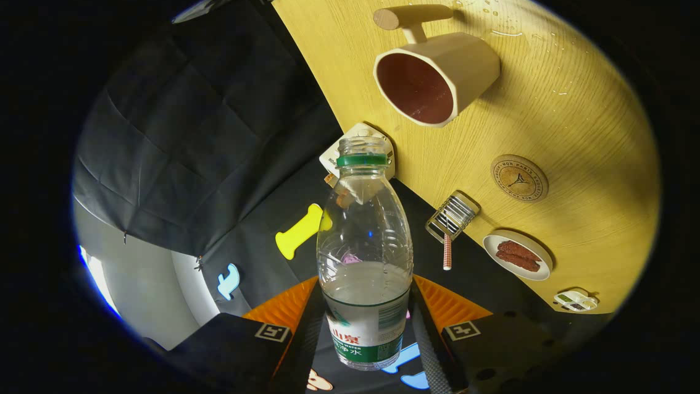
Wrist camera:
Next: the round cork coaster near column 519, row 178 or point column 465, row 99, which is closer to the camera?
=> Point column 465, row 99 is nearer.
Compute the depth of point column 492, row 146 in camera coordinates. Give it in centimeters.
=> 24.5 cm or so.
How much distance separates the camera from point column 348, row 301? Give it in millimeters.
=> That's 102 mm.
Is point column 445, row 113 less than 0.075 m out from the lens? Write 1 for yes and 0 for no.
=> 0
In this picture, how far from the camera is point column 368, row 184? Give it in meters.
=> Its depth is about 0.113 m.
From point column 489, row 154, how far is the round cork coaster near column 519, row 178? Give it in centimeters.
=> Around 6.8 cm, point to point.
